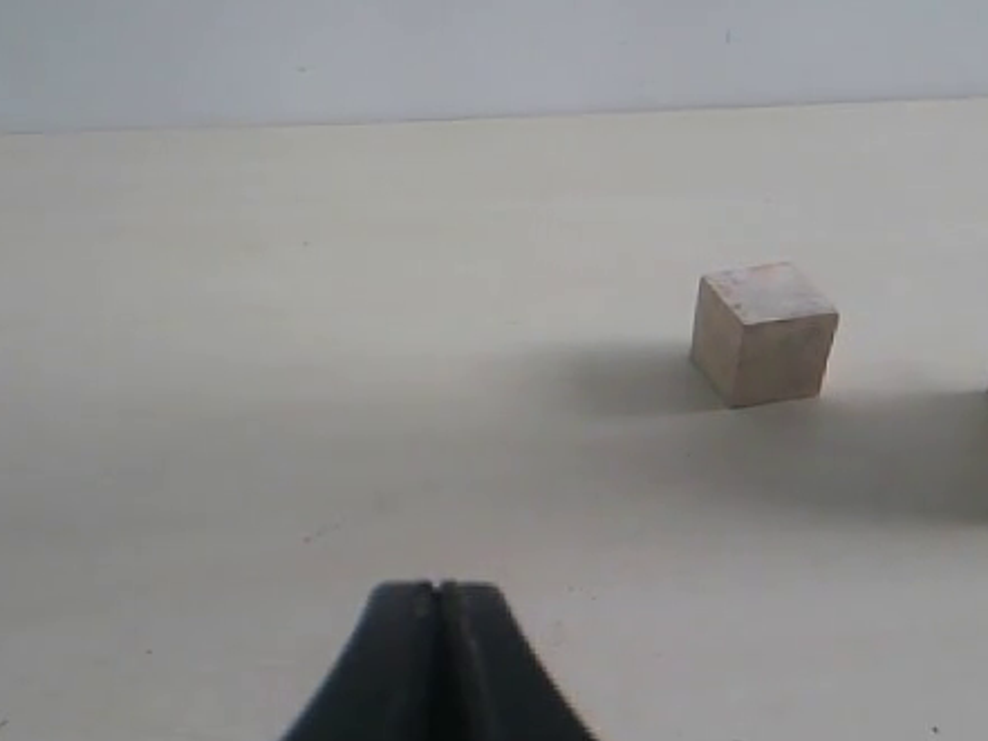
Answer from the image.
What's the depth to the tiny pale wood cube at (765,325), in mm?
416

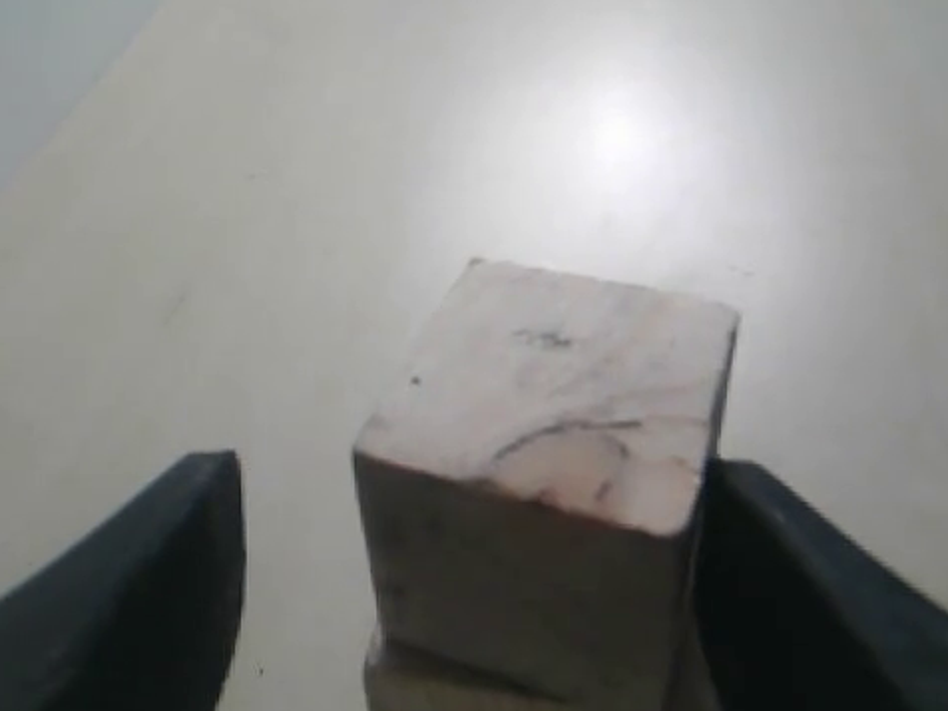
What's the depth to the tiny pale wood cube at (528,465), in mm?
110

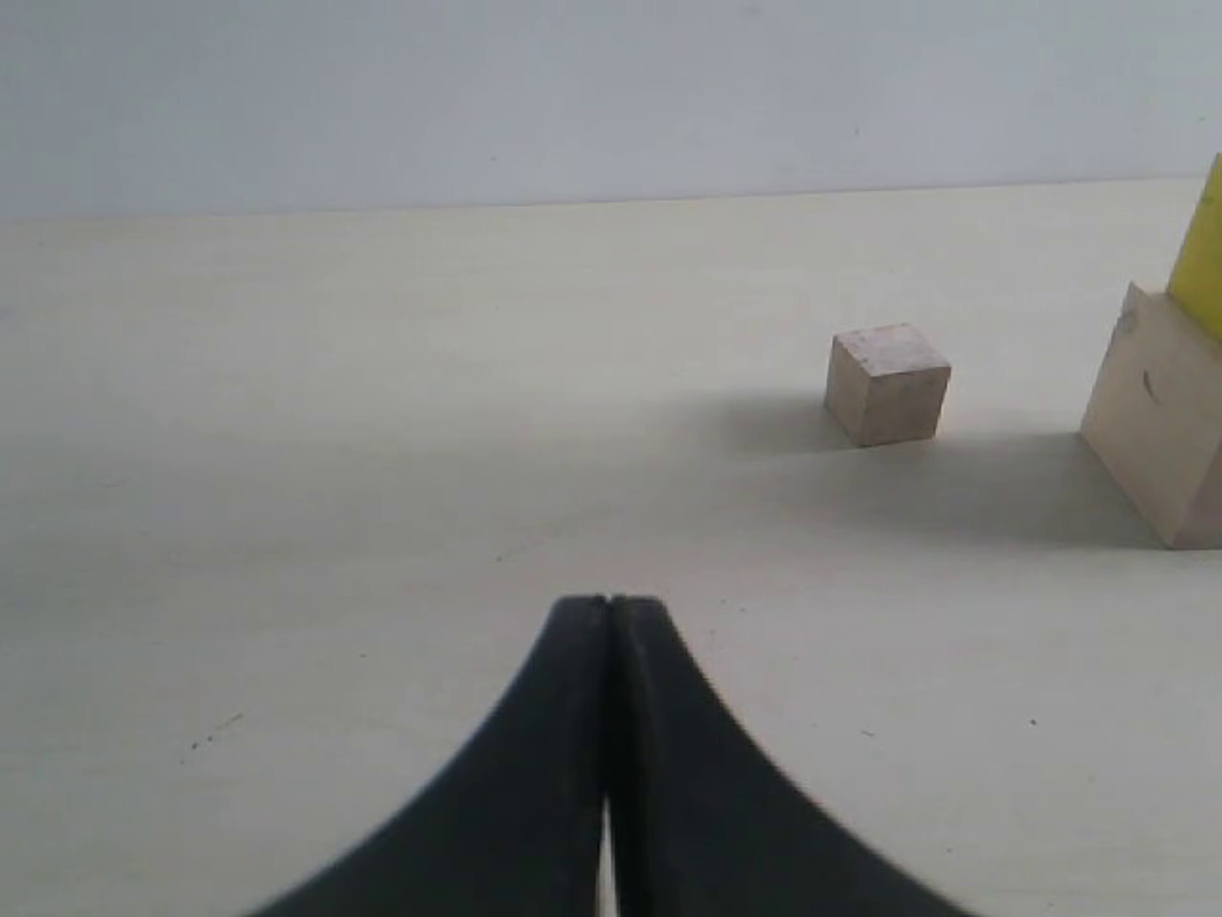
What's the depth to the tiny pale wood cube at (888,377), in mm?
416

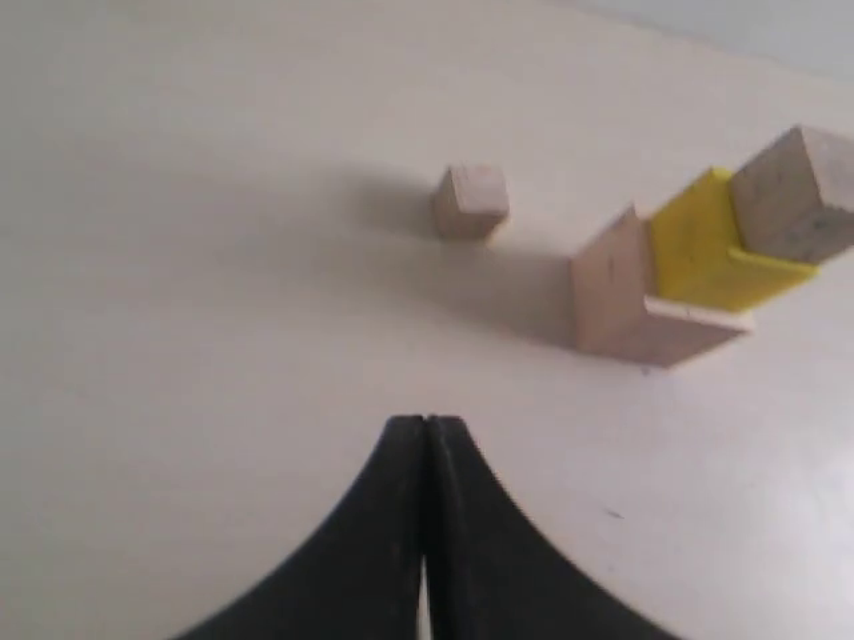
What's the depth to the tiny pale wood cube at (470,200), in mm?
434

